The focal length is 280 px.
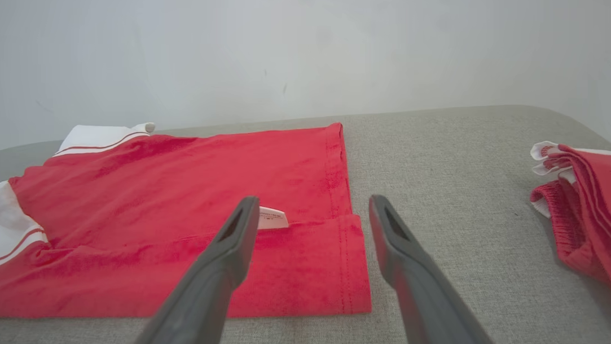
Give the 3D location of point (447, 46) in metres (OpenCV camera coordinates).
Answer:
(0.256, -0.227, 0.481)

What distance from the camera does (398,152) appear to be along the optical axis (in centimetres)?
30.7

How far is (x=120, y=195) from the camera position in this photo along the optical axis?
0.294 meters

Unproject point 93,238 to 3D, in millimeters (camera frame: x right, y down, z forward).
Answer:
(-184, 58, 248)

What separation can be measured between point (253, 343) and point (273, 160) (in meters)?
0.192

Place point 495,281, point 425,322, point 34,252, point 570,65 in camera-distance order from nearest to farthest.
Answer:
point 425,322 < point 495,281 < point 34,252 < point 570,65

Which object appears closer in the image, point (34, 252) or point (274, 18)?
point (34, 252)

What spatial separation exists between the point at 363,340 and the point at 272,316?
57mm

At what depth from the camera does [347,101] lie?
1.847 feet

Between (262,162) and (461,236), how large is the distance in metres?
0.213

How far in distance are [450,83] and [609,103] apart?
33.2 centimetres

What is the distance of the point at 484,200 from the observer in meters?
0.231

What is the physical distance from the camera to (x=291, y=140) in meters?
0.357

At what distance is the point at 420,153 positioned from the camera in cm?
29.8

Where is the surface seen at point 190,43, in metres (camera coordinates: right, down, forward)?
(-0.214, -0.241, 0.532)

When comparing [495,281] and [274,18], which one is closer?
[495,281]

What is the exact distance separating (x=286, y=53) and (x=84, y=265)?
1.460 feet

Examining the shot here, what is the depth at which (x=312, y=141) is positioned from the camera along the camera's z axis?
1.137 feet

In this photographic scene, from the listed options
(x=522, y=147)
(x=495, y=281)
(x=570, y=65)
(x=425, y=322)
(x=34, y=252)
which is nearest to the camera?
(x=425, y=322)

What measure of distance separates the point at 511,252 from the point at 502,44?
0.450 metres

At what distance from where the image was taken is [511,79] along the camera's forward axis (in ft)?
1.639

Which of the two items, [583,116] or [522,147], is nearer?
[522,147]

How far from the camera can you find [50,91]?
62.4cm
